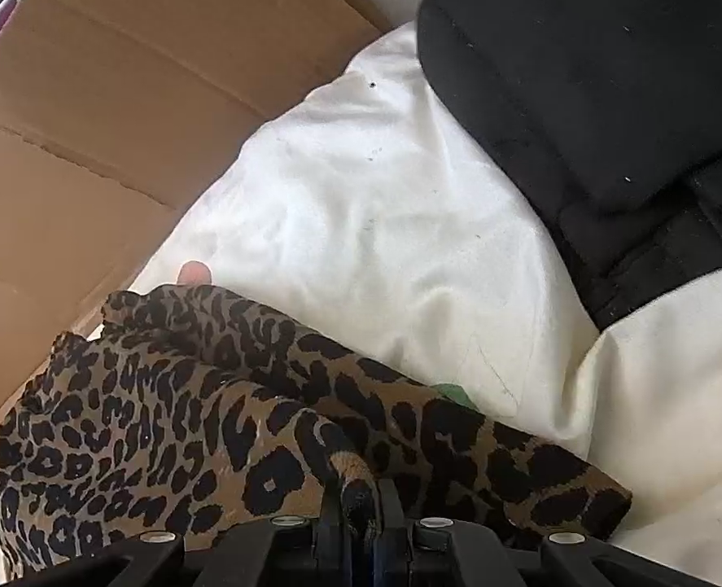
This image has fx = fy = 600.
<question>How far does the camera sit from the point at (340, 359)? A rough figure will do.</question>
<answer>about 9 inches</answer>
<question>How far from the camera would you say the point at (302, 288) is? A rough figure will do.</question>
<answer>about 12 inches</answer>
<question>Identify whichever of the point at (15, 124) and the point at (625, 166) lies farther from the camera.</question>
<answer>the point at (15, 124)</answer>
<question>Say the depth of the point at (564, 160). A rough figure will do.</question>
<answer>about 8 inches</answer>
